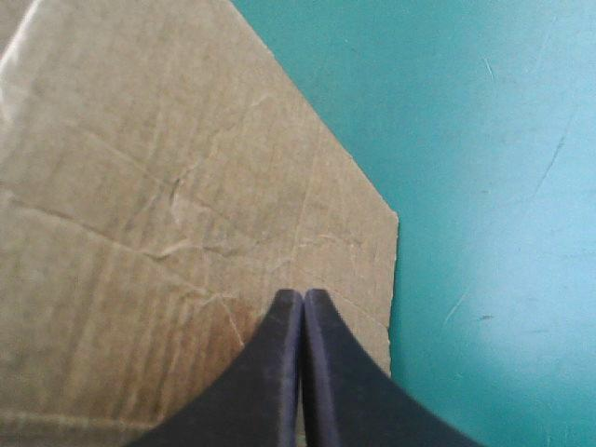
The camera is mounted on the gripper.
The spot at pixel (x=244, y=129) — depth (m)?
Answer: 0.123 m
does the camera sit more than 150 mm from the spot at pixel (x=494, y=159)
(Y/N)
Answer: Y
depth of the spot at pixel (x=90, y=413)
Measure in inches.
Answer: 3.2 in
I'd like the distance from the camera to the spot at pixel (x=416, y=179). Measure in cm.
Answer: 22.8 cm
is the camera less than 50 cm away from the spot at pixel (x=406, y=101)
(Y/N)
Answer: Y
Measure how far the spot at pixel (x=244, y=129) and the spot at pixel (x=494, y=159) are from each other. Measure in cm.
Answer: 13.8 cm
